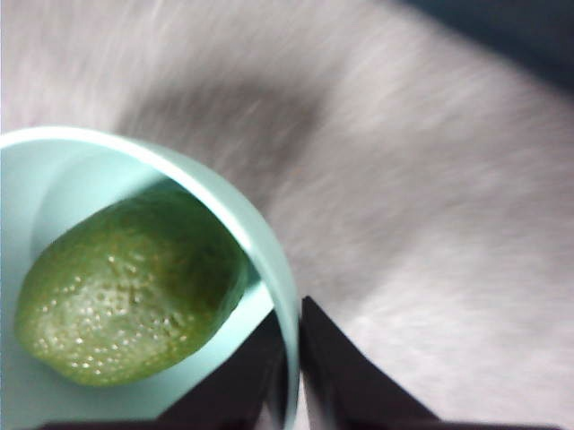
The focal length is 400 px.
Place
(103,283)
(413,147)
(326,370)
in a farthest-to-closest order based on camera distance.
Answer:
1. (413,147)
2. (103,283)
3. (326,370)

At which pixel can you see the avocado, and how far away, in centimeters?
(126, 296), 11.8 centimeters

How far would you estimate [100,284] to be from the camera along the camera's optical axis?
0.388ft

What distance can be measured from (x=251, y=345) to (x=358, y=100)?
92 millimetres

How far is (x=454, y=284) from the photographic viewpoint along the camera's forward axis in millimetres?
154

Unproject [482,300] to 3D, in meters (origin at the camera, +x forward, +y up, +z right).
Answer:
(0.154, -0.033, 0.072)

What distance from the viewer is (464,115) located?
138 mm

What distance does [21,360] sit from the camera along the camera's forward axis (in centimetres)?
14.3

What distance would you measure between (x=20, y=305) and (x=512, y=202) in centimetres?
16.7

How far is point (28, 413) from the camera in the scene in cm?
13.9

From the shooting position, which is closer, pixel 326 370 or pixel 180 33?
pixel 326 370

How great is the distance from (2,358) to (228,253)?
3.42 inches

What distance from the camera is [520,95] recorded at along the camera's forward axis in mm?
133

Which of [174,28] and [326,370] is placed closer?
[326,370]

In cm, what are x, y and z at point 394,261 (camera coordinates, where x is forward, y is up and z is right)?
(15.6, -1.8, 3.8)

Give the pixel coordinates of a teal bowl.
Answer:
(225, 192)

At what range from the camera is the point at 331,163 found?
149 mm

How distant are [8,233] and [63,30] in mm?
77

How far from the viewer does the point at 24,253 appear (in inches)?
5.62
